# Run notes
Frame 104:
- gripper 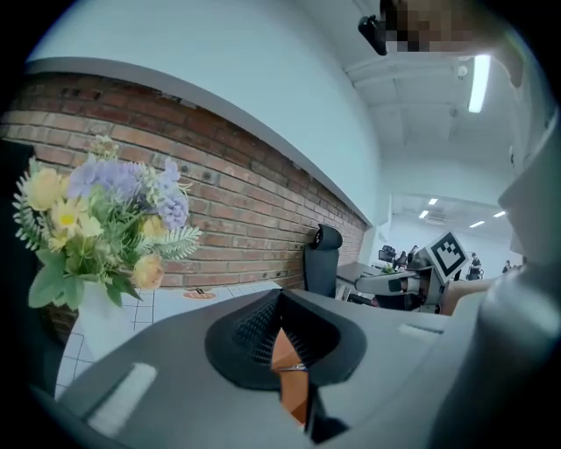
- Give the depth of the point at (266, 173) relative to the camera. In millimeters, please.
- approx. 610 millimeters
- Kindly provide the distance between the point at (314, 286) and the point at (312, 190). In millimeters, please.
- approx. 654 millimeters
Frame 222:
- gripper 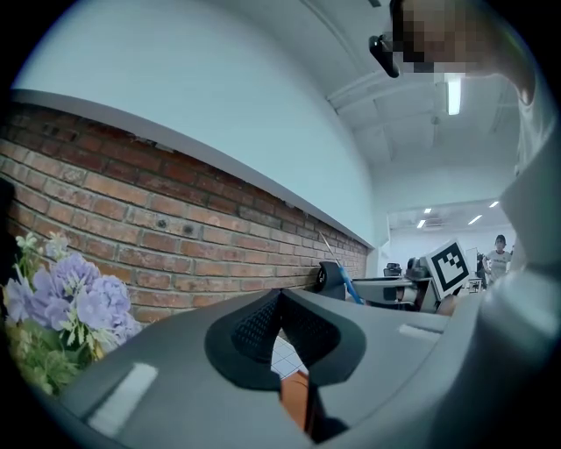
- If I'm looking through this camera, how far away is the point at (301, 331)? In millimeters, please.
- approx. 76 millimeters
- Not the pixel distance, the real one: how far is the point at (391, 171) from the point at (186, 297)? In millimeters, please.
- approx. 3422 millimeters
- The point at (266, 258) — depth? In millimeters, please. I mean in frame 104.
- approx. 694 millimeters
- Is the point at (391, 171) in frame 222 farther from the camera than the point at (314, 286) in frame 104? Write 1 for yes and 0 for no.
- 1
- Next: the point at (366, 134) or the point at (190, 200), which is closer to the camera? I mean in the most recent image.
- the point at (190, 200)
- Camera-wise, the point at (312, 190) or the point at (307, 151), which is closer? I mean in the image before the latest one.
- the point at (307, 151)
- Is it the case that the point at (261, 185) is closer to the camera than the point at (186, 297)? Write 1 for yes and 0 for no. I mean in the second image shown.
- 0
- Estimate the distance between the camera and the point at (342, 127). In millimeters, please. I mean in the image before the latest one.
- approx. 833 millimeters
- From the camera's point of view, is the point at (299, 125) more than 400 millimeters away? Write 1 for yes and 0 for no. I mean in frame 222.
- 1
